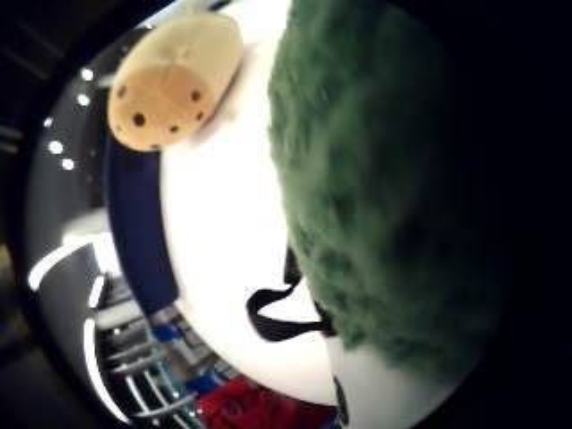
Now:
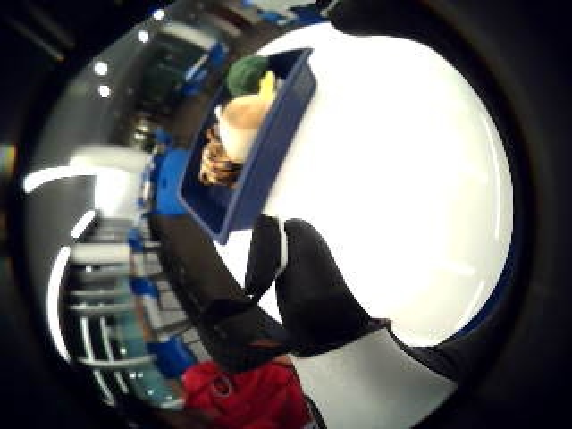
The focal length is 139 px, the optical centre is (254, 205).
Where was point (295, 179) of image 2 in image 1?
[177, 256]
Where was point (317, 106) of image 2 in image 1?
[166, 160]
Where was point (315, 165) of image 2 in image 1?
[180, 241]
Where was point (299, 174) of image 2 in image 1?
[177, 250]
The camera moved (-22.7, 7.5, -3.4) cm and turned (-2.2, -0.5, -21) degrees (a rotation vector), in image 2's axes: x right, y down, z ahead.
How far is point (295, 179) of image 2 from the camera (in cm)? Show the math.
Match in image 1: (177, 256)
Lens distortion: too large to triangulate
Depth ~ 24.8 cm
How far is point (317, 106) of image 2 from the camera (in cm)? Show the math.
Match in image 1: (166, 160)
Lens distortion: too large to triangulate
Depth ~ 22.3 cm
